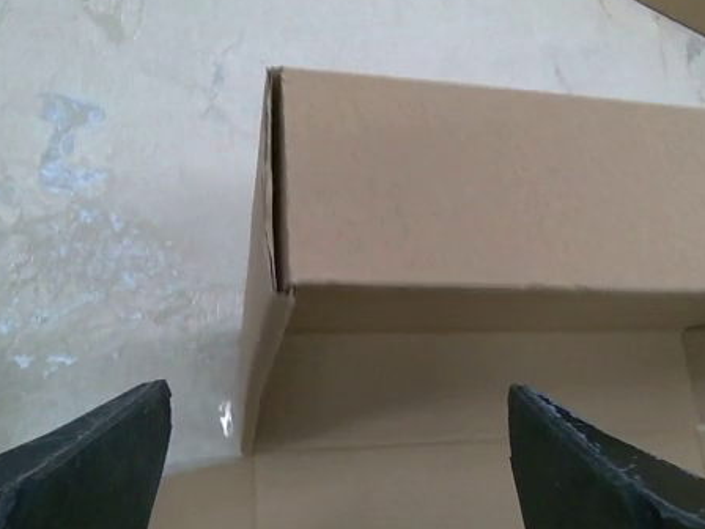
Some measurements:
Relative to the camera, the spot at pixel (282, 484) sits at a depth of 0.28 m.
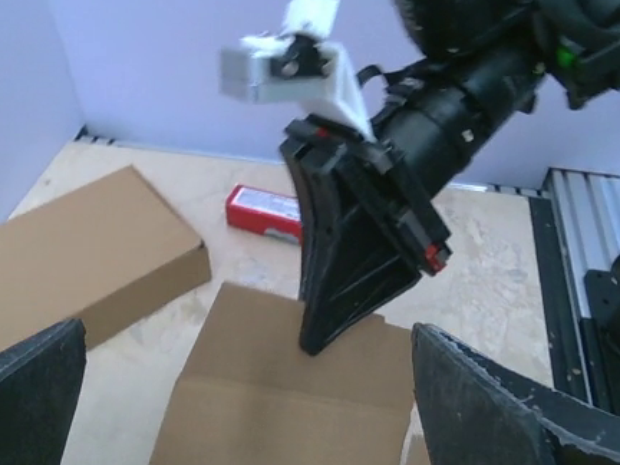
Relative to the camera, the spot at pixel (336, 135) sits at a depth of 0.29 m.
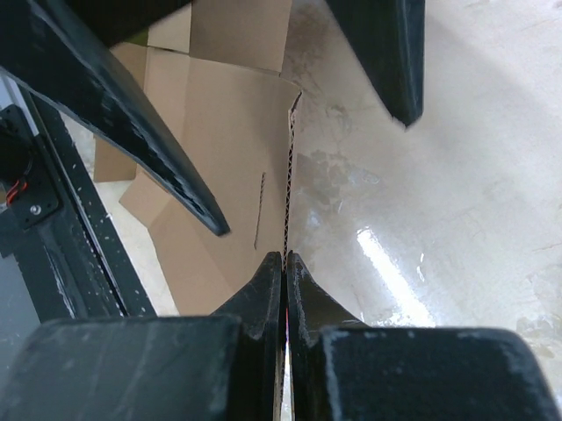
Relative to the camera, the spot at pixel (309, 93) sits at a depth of 0.47 m.
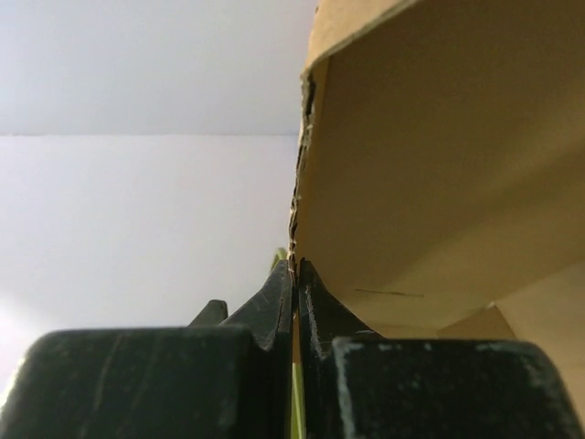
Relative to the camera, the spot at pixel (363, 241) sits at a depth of 0.19 m.
